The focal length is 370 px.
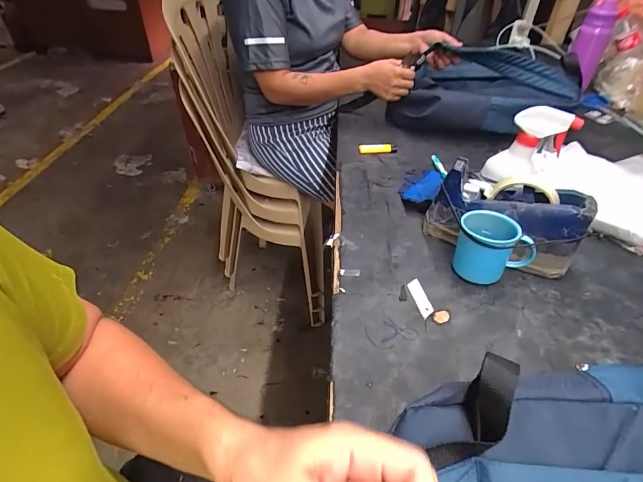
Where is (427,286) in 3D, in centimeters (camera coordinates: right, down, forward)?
(15.2, 6.4, 52.8)

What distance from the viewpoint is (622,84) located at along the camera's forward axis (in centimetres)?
98.9

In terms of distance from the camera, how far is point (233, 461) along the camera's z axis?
24.9cm

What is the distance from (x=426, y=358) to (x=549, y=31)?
1579mm

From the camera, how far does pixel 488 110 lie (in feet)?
2.549

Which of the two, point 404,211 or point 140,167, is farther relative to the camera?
point 140,167

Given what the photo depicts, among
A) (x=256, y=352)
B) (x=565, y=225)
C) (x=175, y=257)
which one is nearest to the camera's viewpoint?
(x=565, y=225)

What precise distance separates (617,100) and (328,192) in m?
0.807

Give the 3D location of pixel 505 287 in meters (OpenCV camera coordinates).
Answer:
(0.259, 0.066, 0.523)

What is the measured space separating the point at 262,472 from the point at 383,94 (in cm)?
79.5

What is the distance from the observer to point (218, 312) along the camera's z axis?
4.931ft

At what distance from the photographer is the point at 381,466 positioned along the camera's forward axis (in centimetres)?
22.4

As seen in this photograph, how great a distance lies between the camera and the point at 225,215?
1.284 meters

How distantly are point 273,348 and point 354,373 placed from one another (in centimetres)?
102.9

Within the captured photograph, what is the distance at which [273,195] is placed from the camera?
1.124 meters

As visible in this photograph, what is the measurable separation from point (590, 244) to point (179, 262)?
5.395 ft

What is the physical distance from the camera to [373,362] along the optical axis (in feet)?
1.422

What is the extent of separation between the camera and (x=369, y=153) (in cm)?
79.9

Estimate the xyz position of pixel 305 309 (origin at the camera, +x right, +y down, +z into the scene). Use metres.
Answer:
(-0.066, 0.281, 1.512)

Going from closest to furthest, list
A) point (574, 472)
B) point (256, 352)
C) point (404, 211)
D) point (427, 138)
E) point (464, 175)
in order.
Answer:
point (574, 472), point (464, 175), point (404, 211), point (427, 138), point (256, 352)

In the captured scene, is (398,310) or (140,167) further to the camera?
(140,167)

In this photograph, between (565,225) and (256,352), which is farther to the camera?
(256,352)

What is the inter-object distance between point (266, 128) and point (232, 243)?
524 millimetres
